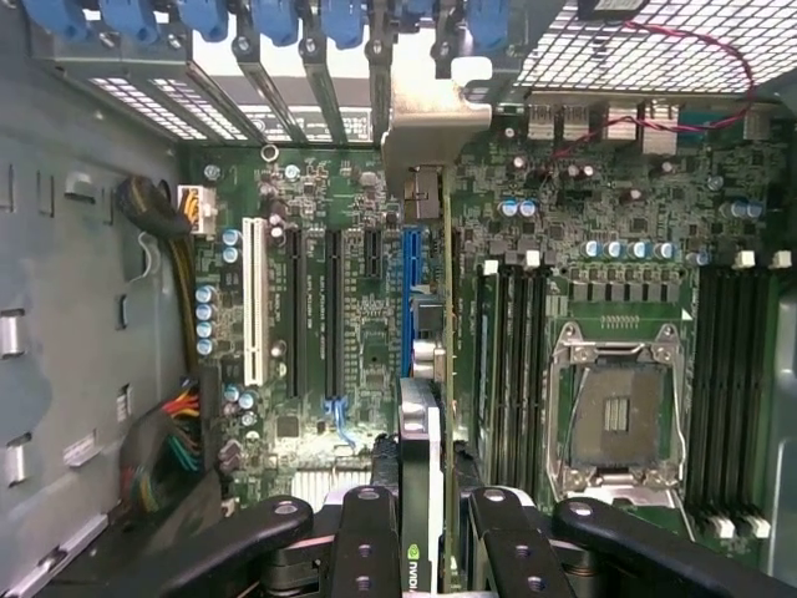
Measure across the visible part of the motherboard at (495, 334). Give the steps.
True size ≈ 30.8 cm
Edges: (198, 327), (766, 342)
Size in the image = sqrt((766 - 198)^2 + (342 - 327)^2) = 568 px
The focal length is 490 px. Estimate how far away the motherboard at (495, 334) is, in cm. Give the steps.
Distance from the camera = focal length * true size / size in the image = 490 * 30.8 / 568 = 26.6 cm
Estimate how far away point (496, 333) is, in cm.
26.3
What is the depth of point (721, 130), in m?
0.256
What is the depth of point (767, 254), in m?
0.255
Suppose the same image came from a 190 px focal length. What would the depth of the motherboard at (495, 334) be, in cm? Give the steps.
Distance from the camera = focal length * true size / size in the image = 190 * 30.8 / 568 = 10.3 cm
